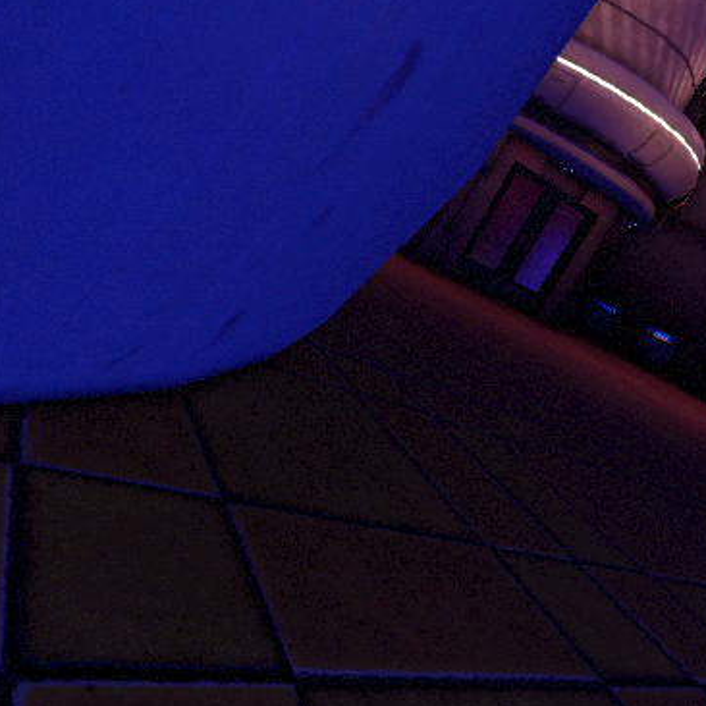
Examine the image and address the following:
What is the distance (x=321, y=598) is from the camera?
125 centimetres

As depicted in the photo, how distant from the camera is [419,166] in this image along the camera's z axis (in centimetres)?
153

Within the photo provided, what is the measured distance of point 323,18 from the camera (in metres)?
0.90

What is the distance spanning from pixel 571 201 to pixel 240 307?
13.2 metres

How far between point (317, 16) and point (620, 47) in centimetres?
1274

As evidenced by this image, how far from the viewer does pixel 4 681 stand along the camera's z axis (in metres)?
0.76

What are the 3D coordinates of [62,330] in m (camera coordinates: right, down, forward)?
(-0.54, -0.04, 1.09)

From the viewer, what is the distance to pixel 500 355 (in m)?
5.77

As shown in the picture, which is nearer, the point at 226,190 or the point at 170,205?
the point at 170,205

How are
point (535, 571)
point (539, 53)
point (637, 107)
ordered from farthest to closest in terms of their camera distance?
point (637, 107) → point (535, 571) → point (539, 53)

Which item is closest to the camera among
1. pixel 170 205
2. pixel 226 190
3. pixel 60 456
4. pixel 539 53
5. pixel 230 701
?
pixel 230 701

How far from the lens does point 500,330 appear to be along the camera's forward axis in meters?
7.85

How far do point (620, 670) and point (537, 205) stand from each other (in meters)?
12.4

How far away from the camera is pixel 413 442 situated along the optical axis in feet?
7.83

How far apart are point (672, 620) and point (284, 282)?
1674 millimetres

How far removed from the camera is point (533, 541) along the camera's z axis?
6.95ft

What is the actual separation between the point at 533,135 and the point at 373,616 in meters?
11.4

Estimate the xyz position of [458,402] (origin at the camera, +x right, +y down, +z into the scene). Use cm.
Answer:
(54, 25, 333)

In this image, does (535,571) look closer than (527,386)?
Yes

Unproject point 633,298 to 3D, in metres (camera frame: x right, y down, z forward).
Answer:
(8.30, -1.71, 19.26)

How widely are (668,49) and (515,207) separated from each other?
3.83m

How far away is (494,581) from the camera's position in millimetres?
1718

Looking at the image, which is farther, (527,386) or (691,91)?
(691,91)
